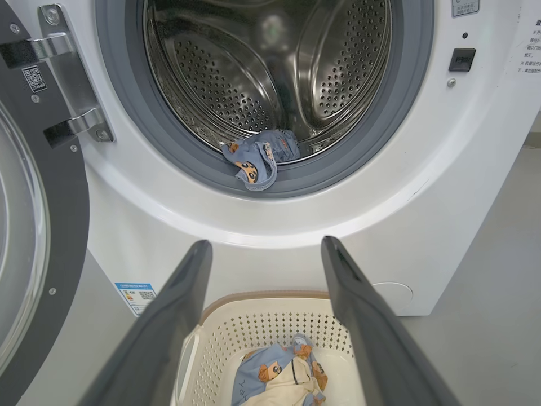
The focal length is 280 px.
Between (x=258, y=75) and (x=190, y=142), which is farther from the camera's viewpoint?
(x=258, y=75)

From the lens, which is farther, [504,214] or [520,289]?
[504,214]

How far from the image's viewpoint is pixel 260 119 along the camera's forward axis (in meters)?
0.635

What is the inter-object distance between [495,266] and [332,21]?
0.619 meters

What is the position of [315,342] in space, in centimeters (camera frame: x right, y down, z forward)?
(7.6, 23.8, 47.6)

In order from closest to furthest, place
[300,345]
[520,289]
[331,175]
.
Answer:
[331,175] → [300,345] → [520,289]

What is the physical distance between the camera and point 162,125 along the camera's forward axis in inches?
12.24

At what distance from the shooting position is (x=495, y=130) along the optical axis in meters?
0.279

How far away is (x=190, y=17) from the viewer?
0.521 metres

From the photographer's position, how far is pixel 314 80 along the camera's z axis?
576 millimetres

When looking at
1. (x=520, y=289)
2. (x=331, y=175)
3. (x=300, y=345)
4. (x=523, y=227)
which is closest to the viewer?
(x=331, y=175)

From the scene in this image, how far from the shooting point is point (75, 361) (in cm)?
48.7

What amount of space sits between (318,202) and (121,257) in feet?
0.992

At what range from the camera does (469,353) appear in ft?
1.502

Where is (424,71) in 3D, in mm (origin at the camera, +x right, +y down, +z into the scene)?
(150, -128, 263)

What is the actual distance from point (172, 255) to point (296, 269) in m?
0.183

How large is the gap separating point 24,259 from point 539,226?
3.301ft

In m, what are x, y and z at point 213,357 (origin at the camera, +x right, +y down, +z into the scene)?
(-0.087, 0.235, 0.427)

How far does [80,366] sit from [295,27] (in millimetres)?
720

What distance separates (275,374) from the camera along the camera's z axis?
1.301ft

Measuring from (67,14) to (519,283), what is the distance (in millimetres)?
841

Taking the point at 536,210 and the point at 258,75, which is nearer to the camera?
the point at 258,75

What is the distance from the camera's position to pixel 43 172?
235 mm
